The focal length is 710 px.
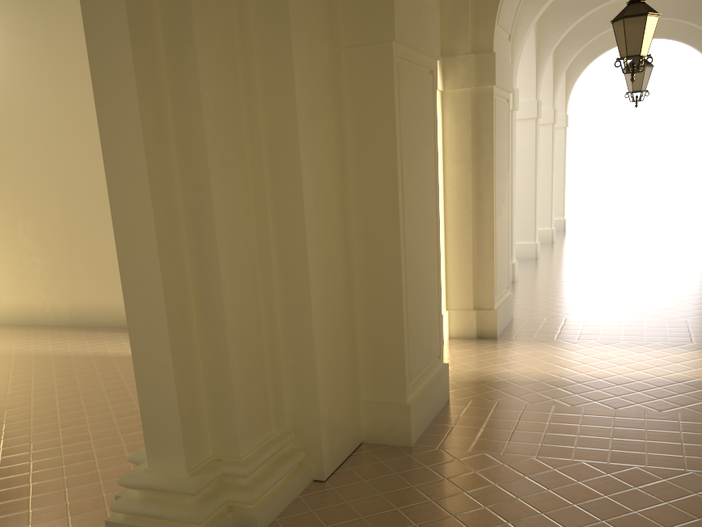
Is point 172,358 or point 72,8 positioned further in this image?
point 72,8

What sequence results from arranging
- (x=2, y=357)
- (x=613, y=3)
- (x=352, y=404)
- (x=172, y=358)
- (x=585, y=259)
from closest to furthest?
1. (x=172, y=358)
2. (x=352, y=404)
3. (x=2, y=357)
4. (x=585, y=259)
5. (x=613, y=3)

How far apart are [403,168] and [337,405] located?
7.15 feet

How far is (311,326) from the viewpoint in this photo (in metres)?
5.73

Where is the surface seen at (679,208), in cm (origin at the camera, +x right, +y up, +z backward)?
(1480, 238, -3318)

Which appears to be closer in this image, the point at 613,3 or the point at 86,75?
the point at 86,75

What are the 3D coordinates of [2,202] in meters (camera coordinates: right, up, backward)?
(-6.81, 1.18, -13.99)

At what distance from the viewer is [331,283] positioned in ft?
20.0

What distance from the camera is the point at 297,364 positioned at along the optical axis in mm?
5833

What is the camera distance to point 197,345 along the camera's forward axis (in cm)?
523

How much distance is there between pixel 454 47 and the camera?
10401mm

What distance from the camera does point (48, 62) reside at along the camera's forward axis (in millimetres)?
13076

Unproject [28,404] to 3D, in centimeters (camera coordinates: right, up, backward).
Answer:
(-408, -176, -869)

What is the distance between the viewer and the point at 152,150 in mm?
4828

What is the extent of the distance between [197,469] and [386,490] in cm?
159

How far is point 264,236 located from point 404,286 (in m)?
1.53

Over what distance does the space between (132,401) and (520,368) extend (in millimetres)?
4909

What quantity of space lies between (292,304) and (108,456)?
266 cm

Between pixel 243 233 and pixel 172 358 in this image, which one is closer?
pixel 172 358

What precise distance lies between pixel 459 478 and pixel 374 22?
3.85 meters

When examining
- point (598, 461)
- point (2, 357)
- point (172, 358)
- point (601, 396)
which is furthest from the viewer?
point (2, 357)

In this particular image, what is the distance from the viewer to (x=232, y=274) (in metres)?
5.24

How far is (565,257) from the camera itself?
63.0 ft
